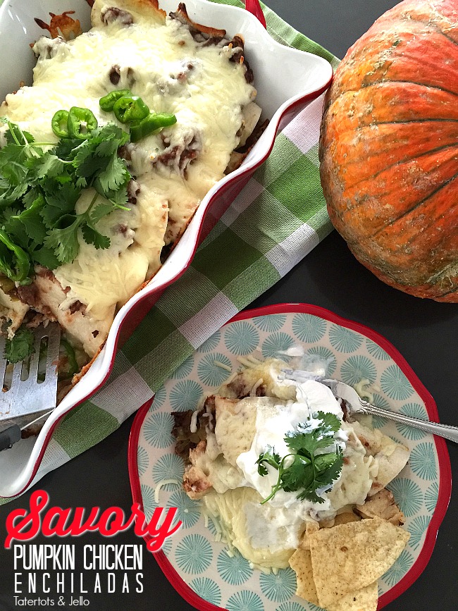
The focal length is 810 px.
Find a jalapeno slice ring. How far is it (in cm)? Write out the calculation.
Pixel: (151, 125)
Edges: (130, 134), (174, 115)
Size in the image = √((174 − 130)² + (134 − 115)²) = 48 px
Real size ≈ 3.2 cm
Distance = focal length × real size ÷ size in the image = 810 × 3.2 ÷ 48 = 54.0 cm
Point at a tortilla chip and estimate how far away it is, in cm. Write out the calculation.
Pixel: (353, 556)
Edges: (314, 581), (399, 527)
Size in the image = √((399 − 314)² + (581 − 527)²) = 101 px
Real size ≈ 7.1 cm
Distance = focal length × real size ÷ size in the image = 810 × 7.1 ÷ 101 = 56.9 cm
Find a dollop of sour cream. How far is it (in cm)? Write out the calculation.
Pixel: (273, 437)
Edges: (265, 546), (308, 380)
Size in the image = √((308 − 265)² + (546 − 380)²) = 171 px
Real size ≈ 12.3 cm
Distance = focal length × real size ÷ size in the image = 810 × 12.3 ÷ 171 = 58.3 cm
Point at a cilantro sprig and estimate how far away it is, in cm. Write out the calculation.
Pixel: (306, 460)
Edges: (263, 504), (339, 421)
Size in the image = √((339 − 263)² + (504 − 421)²) = 113 px
Real size ≈ 7.9 cm
Distance = focal length × real size ÷ size in the image = 810 × 7.9 ÷ 113 = 56.6 cm
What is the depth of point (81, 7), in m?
0.573
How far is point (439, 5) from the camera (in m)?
0.512
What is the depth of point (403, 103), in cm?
50.6
